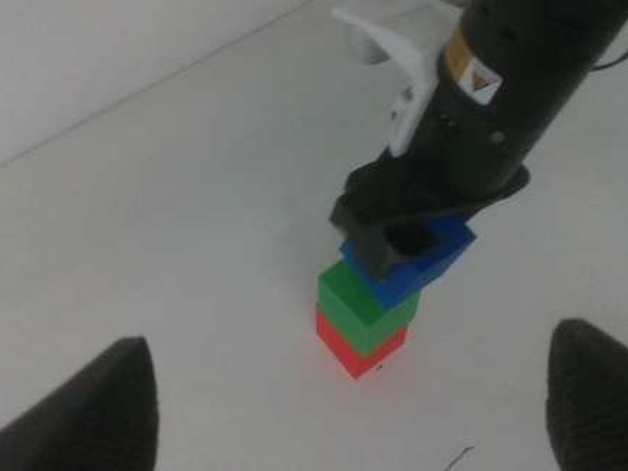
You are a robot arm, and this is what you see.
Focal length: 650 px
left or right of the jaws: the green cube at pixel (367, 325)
right
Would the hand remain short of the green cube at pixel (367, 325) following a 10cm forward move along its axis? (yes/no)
yes
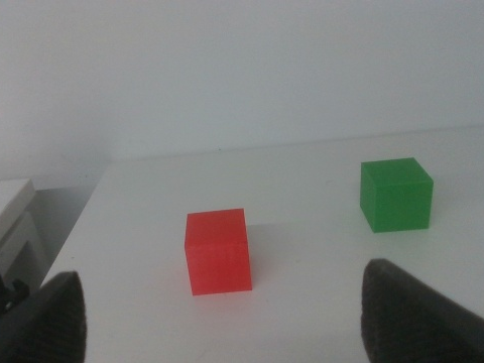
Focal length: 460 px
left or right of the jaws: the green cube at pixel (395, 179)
right
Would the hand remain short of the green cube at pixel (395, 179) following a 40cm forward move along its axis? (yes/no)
no
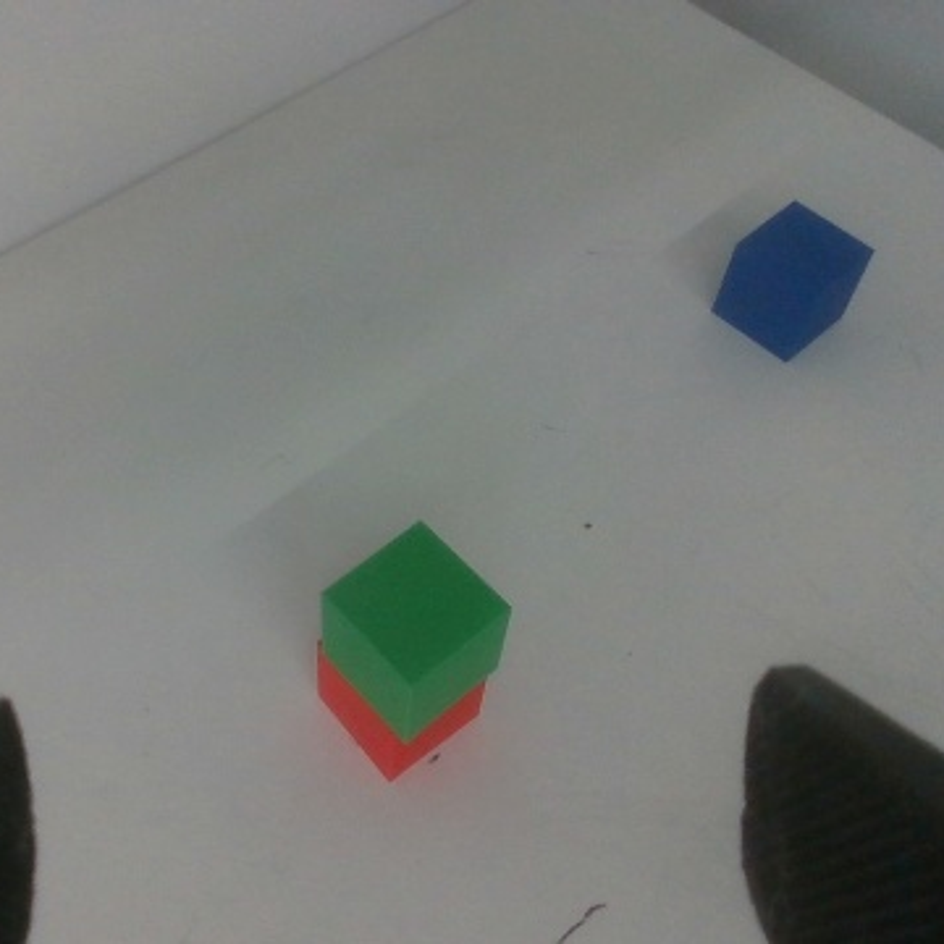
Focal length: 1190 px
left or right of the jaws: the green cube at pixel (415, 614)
right
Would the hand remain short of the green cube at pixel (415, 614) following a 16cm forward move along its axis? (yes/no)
yes
